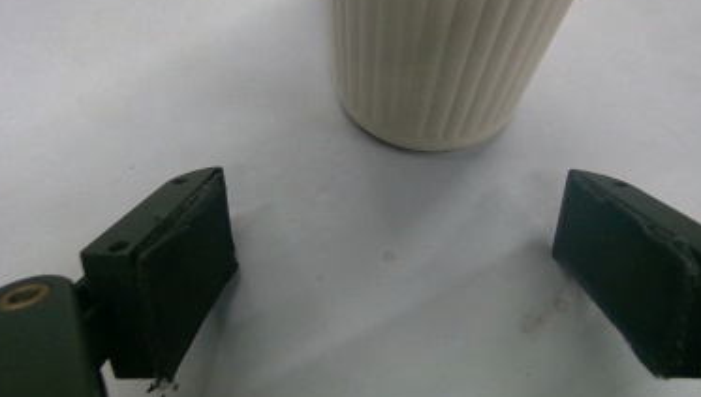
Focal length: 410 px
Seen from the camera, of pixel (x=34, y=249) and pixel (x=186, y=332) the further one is pixel (x=34, y=249).
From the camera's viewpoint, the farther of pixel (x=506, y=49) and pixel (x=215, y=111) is pixel (x=215, y=111).
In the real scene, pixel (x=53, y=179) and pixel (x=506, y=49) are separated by 120 millimeters, point to point.
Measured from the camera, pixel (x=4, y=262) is 103 millimeters away.
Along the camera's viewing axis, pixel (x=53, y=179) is 114 millimeters out.
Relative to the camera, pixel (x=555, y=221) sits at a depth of 106 millimeters.
